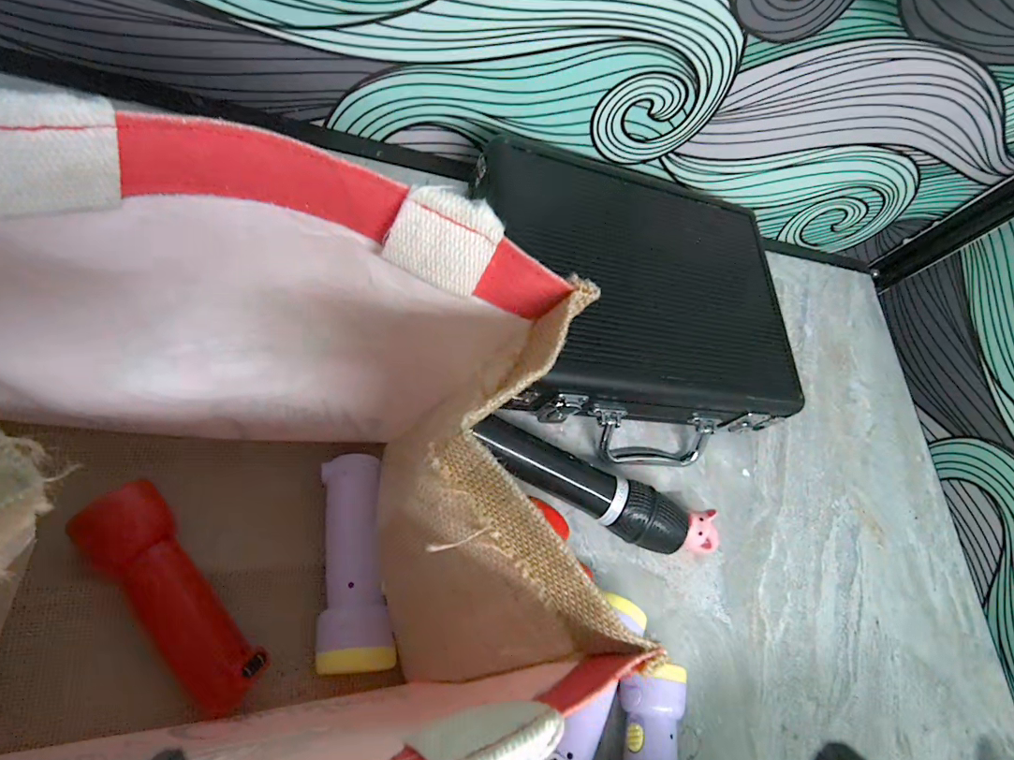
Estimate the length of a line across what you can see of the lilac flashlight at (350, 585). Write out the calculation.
Real size ≈ 12.1 cm
Opposite edges: (342, 455), (357, 673)
Size in pixels = √((357 - 342)² + (673 - 455)²) = 219 px
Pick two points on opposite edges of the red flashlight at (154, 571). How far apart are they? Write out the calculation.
Real size ≈ 12.0 cm
Opposite edges: (100, 497), (245, 694)
Size in pixels = √((245 - 100)² + (694 - 497)²) = 245 px
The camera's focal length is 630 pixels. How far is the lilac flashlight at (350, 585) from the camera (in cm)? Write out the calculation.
Distance = focal length · real size / size in pixels = 630 · 12.1 / 219 = 34.8 cm
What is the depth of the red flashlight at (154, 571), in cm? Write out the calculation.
Distance = focal length · real size / size in pixels = 630 · 12.0 / 245 = 30.9 cm
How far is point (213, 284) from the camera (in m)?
0.257
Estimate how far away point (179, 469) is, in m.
0.369
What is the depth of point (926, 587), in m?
0.659
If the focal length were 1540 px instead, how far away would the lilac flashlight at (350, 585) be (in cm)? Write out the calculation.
Distance = focal length · real size / size in pixels = 1540 · 12.1 / 219 = 85.1 cm
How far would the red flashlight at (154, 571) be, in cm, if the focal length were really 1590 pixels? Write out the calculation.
Distance = focal length · real size / size in pixels = 1590 · 12.0 / 245 = 77.9 cm
